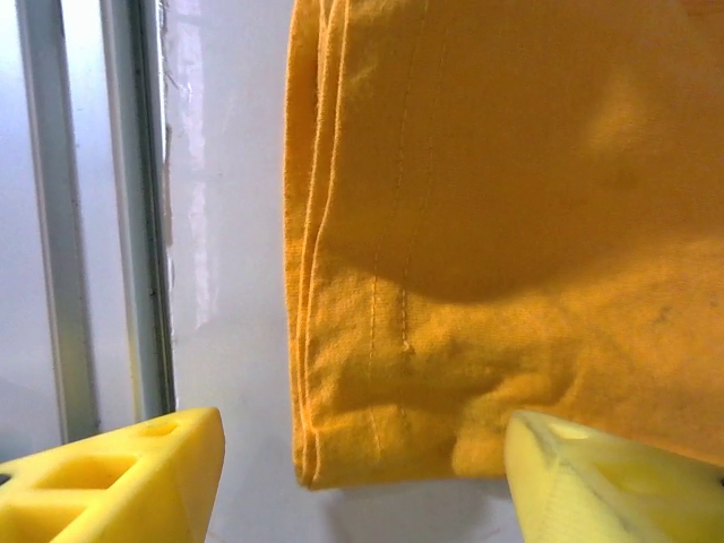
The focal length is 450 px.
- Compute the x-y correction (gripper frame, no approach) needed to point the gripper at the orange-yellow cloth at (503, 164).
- right 2.9 cm; up 5.0 cm
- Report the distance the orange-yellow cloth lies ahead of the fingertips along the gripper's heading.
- around 2.7 cm
